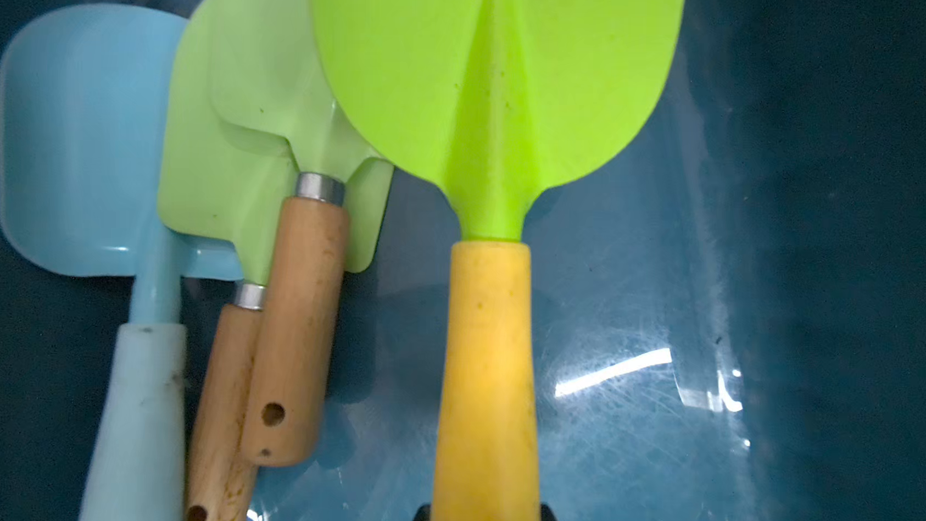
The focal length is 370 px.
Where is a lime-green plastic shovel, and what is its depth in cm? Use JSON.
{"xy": [492, 108], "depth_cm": 7.3}
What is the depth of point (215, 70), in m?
0.109
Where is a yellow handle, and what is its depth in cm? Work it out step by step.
Location: (486, 365)
Edges: (437, 432), (536, 433)
Apparent size = sqrt((536 - 437)^2 + (433 - 432)^2) = 99 px
Physical size ≈ 2.0 cm
Depth = focal length * physical size / apparent size = 370 * 2.0 / 99 = 7.5 cm
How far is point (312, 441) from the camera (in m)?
0.120
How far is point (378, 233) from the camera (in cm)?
13.3
